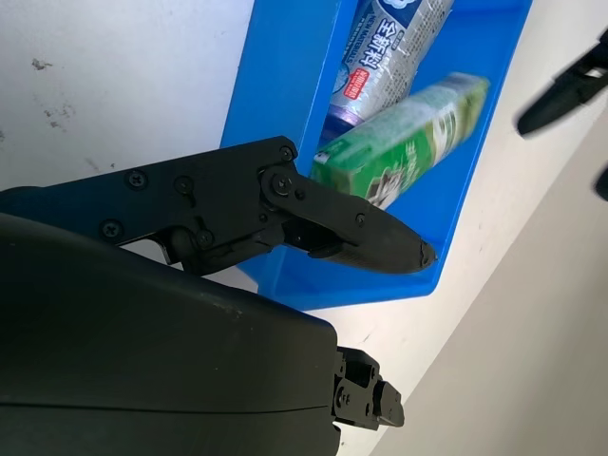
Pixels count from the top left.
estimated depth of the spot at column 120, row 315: 2 in
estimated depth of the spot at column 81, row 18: 6 in
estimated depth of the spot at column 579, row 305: 23 in
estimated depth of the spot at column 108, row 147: 7 in
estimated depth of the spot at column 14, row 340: 2 in
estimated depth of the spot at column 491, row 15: 10 in
